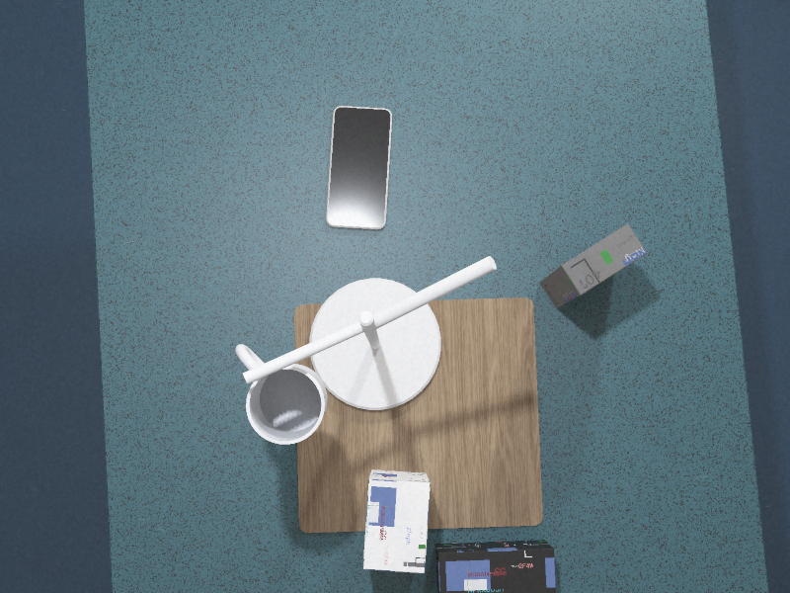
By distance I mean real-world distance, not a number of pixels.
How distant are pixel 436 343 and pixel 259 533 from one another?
313mm

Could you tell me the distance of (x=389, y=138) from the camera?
1.315 metres

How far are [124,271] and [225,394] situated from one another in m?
0.197

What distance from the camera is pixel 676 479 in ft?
4.212

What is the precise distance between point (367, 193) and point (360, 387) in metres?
0.239

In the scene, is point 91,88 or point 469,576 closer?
point 469,576

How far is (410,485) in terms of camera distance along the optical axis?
113.1cm

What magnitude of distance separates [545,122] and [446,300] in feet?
0.842

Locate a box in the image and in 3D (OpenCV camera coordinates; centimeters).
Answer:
(396,521), at (0.2, 23.9, 112.7)

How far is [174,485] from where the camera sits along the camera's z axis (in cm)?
128.3

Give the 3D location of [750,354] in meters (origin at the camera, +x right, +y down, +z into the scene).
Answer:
(0.728, 0.118, 2.175)

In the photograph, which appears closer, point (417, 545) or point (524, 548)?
point (417, 545)

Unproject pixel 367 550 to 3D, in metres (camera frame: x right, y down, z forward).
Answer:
(-0.029, 0.269, 1.124)

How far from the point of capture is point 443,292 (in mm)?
911

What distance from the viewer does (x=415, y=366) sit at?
1.280 meters

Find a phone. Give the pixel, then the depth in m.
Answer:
(358, 168), 1.311 m

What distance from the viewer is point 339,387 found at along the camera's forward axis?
1.277 metres

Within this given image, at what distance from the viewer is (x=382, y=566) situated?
1123mm

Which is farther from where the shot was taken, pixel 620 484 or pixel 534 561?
pixel 620 484
